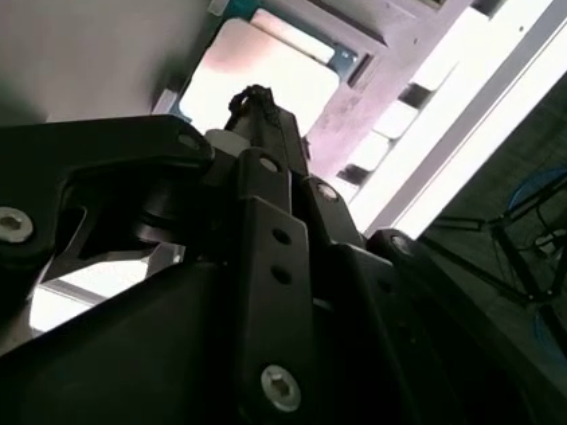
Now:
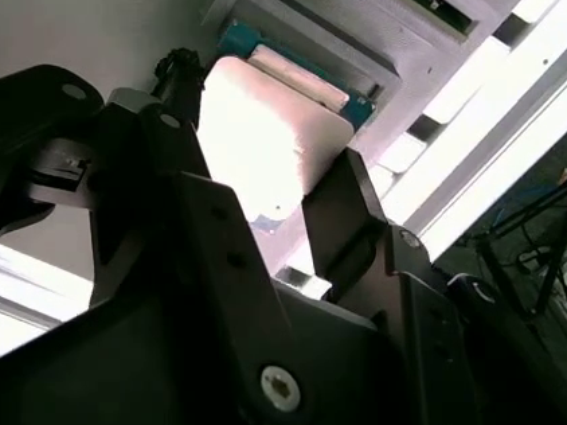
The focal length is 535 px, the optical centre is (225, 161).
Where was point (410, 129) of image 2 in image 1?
[401, 97]
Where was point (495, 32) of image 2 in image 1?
[472, 4]
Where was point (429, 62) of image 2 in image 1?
[414, 33]
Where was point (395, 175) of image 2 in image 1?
[391, 141]
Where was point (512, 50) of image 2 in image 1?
[490, 19]
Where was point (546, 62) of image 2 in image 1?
[522, 29]
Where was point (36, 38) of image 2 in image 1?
[63, 27]
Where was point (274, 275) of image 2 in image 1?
hidden
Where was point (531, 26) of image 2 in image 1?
out of view
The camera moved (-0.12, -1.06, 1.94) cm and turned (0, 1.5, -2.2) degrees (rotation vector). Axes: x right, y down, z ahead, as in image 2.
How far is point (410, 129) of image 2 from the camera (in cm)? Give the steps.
In image 1: (401, 97)
Lens distortion: small
With the camera's turn undone = (401, 97) rotated by (0, -1.5, 2.2) degrees = (388, 104)
Disparity in y = 104 - 129 = -25 px
Pixels from centre = 104 - 161 = -57 px
Depth = (focal length * move down - pixels from centre * move ahead) / disparity = (535 * (-1.06) - (-57) * 1.94) / (-25) = (-567.1 - (-110.58)) / (-25) = -456.52 / (-25) = 18.3 cm
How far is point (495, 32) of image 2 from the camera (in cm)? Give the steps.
In image 1: (472, 4)
Lens distortion: small
With the camera's turn undone = (472, 4) rotated by (0, -1.5, 2.2) degrees = (461, 15)
Disparity in x = 461 - 495 = -34 px
Pixels from centre = 461 - 225 = 236 px
Depth = (focal length * move right - pixels from centre * move ahead) / disparity = (535 * (-0.12) - 236 * 1.94) / (-34) = (-64.2 - 457.84) / (-34) = -522.04 / (-34) = 15.4 cm
